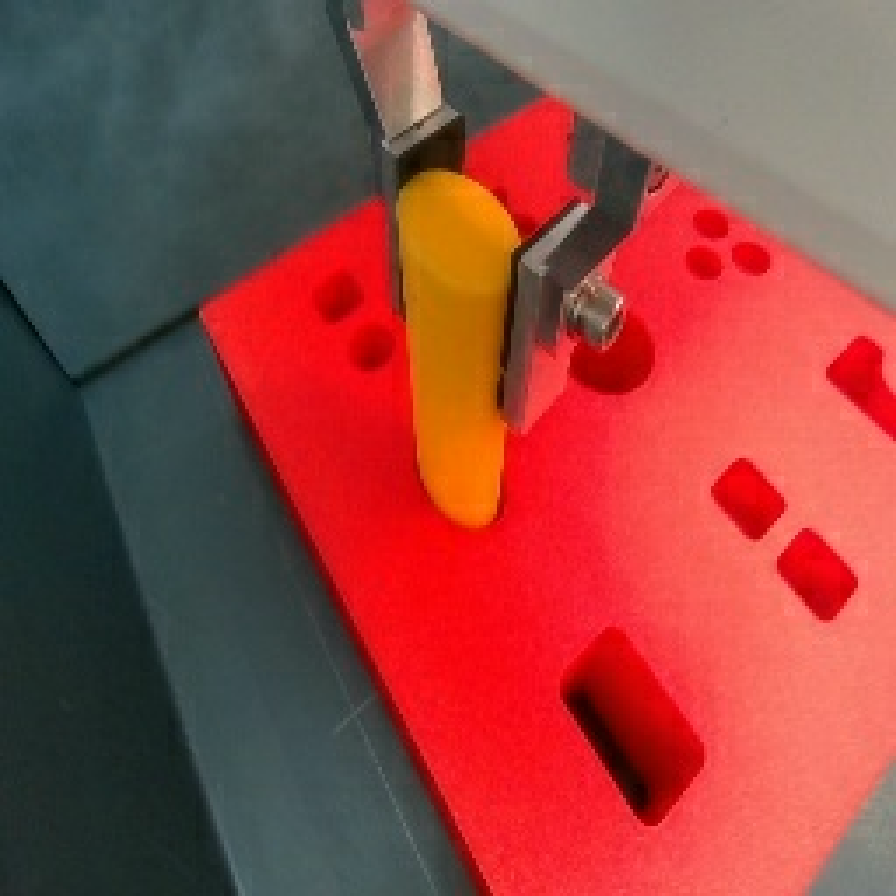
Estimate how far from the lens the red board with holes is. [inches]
about 6.1 in

